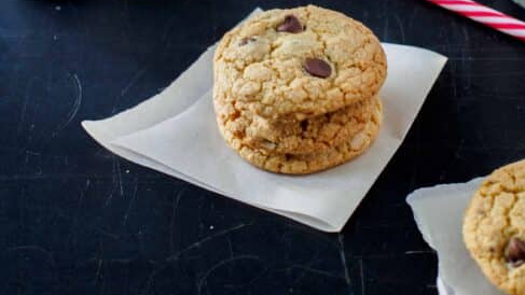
The white parchment paper square at (224, 172) lies at a distance from the spot at (482, 227) of about 110mm.
The distance from the camera to the cookie with cracked surface at (299, 64) is 669mm.
The estimated distance from the spot at (475, 264) to the cookie with cracked surface at (299, 64) is 107mm.
Measured from the camera, the spot at (302, 178) is 670mm away.
The camera sees the white parchment paper square at (224, 172) at a depth of 674mm.
Relative to the camera, the spot at (475, 264) sits at a depth of 630mm.
The scene depth at the spot at (403, 197) is 666mm.
Relative to the camera, the spot at (482, 227) sits at a depth of 626mm.
